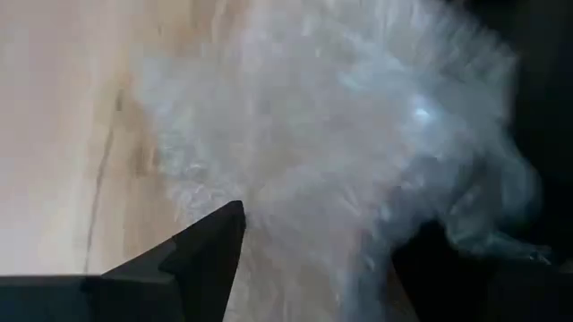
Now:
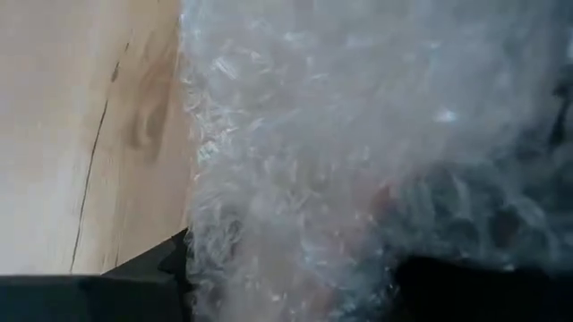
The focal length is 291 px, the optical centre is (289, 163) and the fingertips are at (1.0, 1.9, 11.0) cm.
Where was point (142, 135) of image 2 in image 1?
[149, 163]
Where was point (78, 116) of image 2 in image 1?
[85, 146]
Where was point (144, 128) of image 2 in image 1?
[150, 156]
